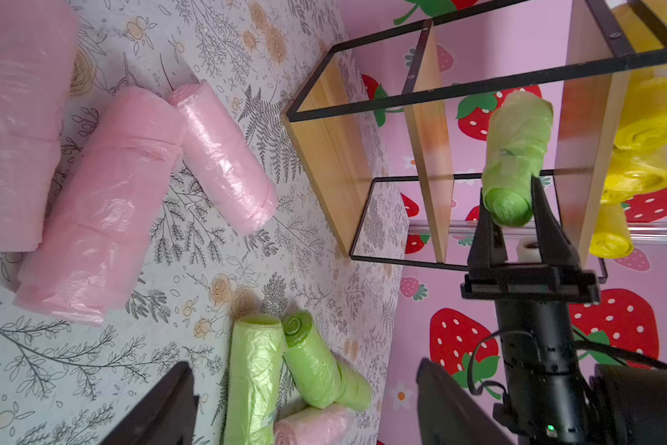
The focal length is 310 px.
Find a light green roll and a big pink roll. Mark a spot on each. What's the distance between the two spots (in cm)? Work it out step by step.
Light green roll: pixel (308, 355), depth ≈ 38.3 cm
Big pink roll: pixel (218, 157), depth ≈ 26.8 cm
Gap across the image ≈ 22.7 cm
Depth gap = 38.3 - 26.8 = 11.5 cm
Total distance = √(gap across the image² + depth gap²) = √(22.7² + 11.5²) = 25.4 cm
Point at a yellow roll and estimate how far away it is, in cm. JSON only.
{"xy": [612, 243], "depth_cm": 38.3}
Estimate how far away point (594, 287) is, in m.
0.227
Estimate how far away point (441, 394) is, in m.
0.081
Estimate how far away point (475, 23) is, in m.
0.560
